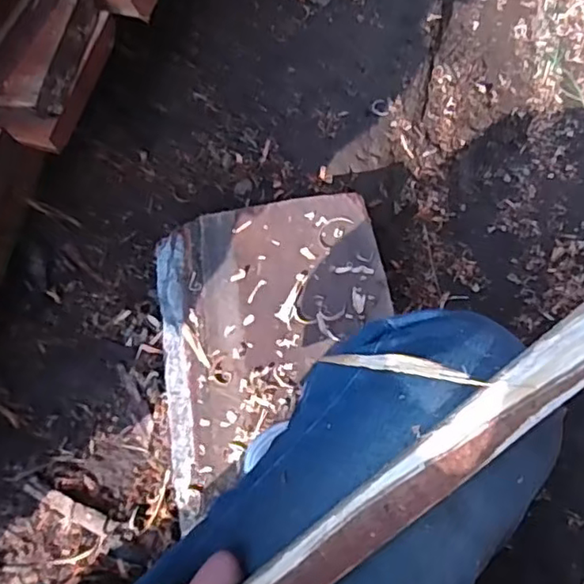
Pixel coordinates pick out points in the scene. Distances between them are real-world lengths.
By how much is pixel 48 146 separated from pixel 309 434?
21.68 inches

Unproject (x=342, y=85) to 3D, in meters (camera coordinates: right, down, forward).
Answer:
(0.088, -0.363, 1.028)

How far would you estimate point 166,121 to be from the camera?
1.000 m

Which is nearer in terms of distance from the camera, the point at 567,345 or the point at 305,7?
the point at 567,345

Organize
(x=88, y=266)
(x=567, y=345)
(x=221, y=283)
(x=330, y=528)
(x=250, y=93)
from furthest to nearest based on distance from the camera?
(x=250, y=93) > (x=88, y=266) > (x=221, y=283) > (x=330, y=528) > (x=567, y=345)

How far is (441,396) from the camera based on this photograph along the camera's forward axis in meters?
0.313

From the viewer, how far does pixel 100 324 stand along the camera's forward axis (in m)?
0.911

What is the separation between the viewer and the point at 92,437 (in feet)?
2.890

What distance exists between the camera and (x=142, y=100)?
999mm

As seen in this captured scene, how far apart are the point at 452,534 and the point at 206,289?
0.575 m

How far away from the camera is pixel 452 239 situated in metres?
1.026

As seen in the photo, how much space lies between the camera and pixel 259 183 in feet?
3.239

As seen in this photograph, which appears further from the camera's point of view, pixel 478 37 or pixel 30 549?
pixel 478 37

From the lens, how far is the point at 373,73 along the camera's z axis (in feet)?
3.376

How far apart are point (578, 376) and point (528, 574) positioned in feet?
2.431

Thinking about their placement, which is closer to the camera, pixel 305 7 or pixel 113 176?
pixel 113 176

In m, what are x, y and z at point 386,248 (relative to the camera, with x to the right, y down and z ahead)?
(0.161, -0.074, 1.006)

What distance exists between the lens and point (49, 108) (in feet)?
2.319

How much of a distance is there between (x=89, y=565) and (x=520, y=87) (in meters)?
1.050

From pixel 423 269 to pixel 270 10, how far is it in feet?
1.811

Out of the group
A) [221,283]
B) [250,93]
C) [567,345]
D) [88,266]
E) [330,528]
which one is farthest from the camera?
[250,93]

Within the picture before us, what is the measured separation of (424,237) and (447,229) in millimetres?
45

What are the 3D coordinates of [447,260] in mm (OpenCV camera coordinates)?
(269, -54, 1016)
